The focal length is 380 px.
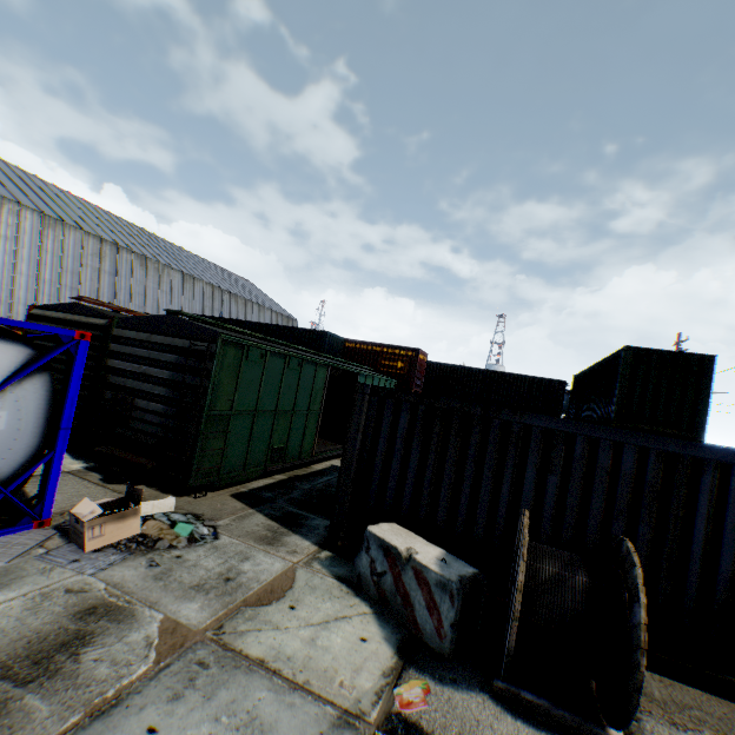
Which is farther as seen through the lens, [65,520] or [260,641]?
[65,520]

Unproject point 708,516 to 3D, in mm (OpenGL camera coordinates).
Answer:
(4424, -1935, -4847)

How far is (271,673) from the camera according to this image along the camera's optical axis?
3.76m

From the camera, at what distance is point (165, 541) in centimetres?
597

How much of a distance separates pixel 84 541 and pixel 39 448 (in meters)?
1.63

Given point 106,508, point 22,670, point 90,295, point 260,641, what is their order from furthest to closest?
1. point 90,295
2. point 106,508
3. point 260,641
4. point 22,670

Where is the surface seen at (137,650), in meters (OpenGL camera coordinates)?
(-2.27, -2.81, -3.74)

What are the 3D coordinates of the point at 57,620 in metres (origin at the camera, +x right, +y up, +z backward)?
(-3.23, -2.64, -3.96)

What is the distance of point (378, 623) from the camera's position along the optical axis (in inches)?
191

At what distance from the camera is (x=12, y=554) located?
4.94 metres

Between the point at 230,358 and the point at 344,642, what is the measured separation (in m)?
5.84

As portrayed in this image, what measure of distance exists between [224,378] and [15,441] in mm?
3502

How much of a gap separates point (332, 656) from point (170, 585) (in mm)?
2304

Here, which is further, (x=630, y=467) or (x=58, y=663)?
(x=630, y=467)

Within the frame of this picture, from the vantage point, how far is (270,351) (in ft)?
31.3

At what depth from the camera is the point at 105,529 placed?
5.40 m

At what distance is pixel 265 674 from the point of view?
3.73 metres

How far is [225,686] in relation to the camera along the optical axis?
3515 millimetres

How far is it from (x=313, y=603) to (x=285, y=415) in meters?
6.09

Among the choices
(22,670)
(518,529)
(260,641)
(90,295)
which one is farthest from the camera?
(90,295)

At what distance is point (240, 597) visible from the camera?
16.0 feet

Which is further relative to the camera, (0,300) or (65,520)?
(0,300)

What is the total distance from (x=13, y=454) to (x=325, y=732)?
17.8 ft
